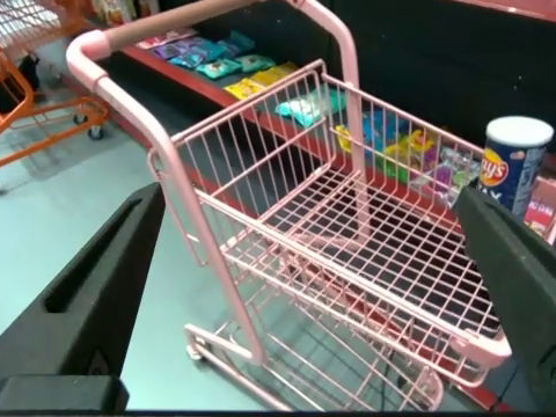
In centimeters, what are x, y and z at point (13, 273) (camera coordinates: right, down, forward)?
(-91.9, 22.8, 131.9)

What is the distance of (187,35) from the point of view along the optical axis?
142.7cm

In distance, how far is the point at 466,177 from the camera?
78.8 cm

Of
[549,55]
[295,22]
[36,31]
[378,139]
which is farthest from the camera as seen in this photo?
[36,31]

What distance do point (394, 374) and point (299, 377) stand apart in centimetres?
24.5

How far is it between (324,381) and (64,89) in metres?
2.17

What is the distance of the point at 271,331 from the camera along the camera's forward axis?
108.0cm

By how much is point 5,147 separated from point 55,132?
0.760 ft

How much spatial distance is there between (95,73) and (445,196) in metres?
0.66

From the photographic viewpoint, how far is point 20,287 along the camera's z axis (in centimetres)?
127.2

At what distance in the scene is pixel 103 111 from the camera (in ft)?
6.03

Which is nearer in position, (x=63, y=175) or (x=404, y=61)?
(x=404, y=61)

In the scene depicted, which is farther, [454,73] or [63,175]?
[63,175]

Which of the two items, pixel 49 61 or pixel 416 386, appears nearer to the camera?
pixel 416 386

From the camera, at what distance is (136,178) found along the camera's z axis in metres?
1.63

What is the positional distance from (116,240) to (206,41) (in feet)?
4.66

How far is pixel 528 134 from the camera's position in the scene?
0.42m

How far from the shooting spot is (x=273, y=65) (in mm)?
1227

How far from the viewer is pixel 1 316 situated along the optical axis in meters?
1.20

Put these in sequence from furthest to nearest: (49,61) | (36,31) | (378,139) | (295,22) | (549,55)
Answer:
1. (49,61)
2. (36,31)
3. (295,22)
4. (378,139)
5. (549,55)

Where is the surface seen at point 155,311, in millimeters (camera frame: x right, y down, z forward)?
(-375, 315, 1165)

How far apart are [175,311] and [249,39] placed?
94.0 cm

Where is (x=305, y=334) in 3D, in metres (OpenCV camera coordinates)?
(0.079, 0.355, 1.064)
